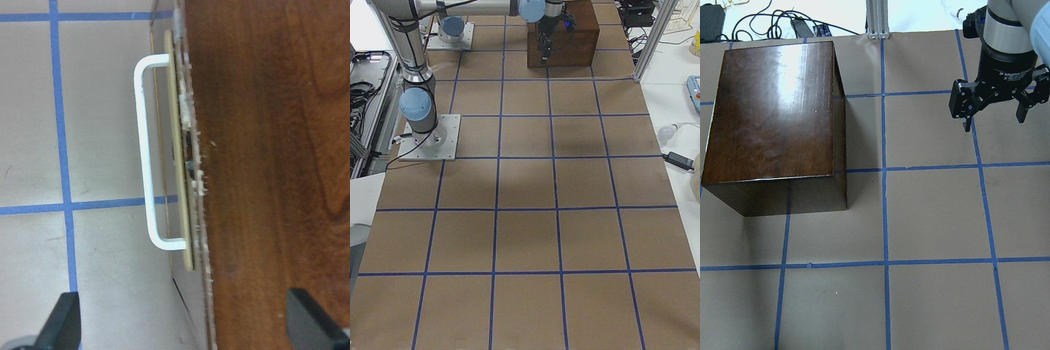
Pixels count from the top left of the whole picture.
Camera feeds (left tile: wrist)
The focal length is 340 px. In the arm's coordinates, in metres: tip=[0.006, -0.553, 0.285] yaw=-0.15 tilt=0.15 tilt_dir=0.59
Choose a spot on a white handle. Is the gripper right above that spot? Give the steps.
White handle: at (146, 153)
Where the gripper would land: (152, 242)
Gap right in the picture ≈ -0.004 m
Gap up in the picture ≈ 0.075 m
Picture right, in the arm's axes = (cos(yaw), sin(yaw)) = (cos(-0.15), sin(-0.15)) = (0.989, -0.149)
Picture up, in the arm's axes = (-sin(yaw), cos(yaw)) = (0.149, 0.989)
Move = gap right · picture right + gap up · picture up = -0.004 · (0.989, -0.149) + 0.075 · (0.149, 0.989) = (0.007, 0.075) m
Target = tip + move = (0.006, -0.553) + (0.007, 0.075) = (0.013, -0.478) m
Distance to move = √(0.007² + 0.075²) = 0.075 m
Lined up (within 0.02 m)? 0.075 ≥ 0.02, so no
